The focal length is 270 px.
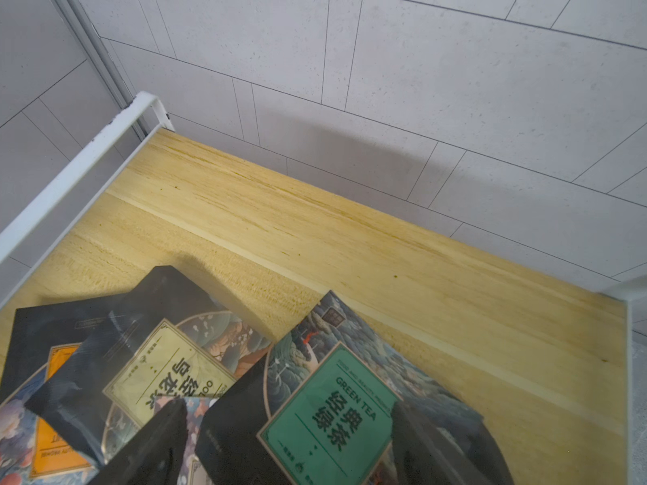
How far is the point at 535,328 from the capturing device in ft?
0.47

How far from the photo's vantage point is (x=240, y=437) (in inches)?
3.92

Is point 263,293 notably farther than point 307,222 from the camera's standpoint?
No

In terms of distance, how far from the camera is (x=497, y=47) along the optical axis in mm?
302

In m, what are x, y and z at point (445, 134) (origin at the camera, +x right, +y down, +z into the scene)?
(0.155, -0.130, 0.390)

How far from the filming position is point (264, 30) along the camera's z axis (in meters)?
0.37

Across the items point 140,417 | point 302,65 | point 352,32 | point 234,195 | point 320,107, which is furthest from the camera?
point 320,107

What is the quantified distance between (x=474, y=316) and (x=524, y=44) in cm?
27.9

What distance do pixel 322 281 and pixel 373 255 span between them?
32mm

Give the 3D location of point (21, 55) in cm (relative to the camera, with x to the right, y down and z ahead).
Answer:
(-51.4, -29.9, 41.2)

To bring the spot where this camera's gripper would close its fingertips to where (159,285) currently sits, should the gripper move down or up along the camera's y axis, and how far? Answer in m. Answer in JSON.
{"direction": "up", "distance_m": 0.035}

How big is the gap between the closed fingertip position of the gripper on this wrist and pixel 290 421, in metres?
0.02

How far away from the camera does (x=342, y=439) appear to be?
10.2 centimetres

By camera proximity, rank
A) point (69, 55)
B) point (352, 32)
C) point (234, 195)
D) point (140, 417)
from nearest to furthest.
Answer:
1. point (140, 417)
2. point (234, 195)
3. point (352, 32)
4. point (69, 55)

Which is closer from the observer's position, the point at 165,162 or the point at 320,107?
the point at 165,162

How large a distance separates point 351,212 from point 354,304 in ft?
0.17

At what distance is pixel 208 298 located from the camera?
13.0cm

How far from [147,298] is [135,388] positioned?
38 millimetres

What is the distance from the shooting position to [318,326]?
12.9cm

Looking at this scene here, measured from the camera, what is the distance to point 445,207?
48.5 centimetres

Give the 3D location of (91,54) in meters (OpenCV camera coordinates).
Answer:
(-0.458, -0.347, 0.496)

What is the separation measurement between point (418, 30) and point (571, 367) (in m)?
0.31

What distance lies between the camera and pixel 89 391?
0.11 metres

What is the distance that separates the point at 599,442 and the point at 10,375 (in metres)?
0.26

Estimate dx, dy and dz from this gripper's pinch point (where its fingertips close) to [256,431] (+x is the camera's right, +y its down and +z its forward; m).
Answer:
(-0.014, 0.014, 0.009)

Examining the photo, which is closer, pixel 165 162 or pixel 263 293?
pixel 263 293

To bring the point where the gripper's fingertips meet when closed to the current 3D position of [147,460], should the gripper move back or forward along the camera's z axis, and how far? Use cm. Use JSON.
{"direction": "back", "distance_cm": 3.3}
